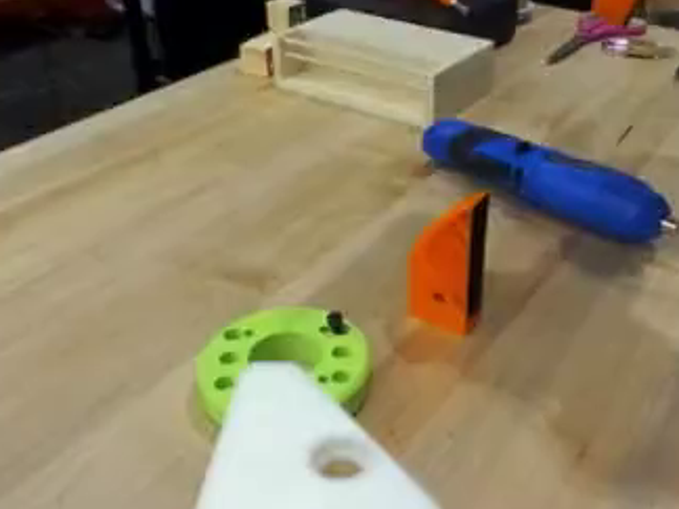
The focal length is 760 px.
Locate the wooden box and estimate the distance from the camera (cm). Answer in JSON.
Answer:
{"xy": [378, 63], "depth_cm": 69.7}

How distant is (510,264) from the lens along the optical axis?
495 mm

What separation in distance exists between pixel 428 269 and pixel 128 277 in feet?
0.64

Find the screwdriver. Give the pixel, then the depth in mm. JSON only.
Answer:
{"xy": [550, 181], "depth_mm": 521}

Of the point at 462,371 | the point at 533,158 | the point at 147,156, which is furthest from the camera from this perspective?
the point at 147,156

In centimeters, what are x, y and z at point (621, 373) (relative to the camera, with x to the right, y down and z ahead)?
(15.5, 6.6, 40.4)

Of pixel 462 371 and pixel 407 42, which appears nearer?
pixel 462 371

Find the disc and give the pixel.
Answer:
[283, 350]

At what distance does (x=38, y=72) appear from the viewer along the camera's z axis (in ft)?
10.75

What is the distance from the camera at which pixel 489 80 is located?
73.3 cm

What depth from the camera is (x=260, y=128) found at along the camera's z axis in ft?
2.26

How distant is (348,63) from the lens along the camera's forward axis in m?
0.72

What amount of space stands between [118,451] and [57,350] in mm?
93

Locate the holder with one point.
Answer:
(233, 373)

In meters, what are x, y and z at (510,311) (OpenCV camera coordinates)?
(0.104, 0.034, 0.455)

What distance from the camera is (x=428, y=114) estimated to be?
673 millimetres

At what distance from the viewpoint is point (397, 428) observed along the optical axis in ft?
1.25

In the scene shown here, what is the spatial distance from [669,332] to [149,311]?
1.013 ft

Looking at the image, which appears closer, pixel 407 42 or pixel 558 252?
pixel 558 252

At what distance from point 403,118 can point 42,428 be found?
0.41 metres

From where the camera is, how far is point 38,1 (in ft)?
4.79
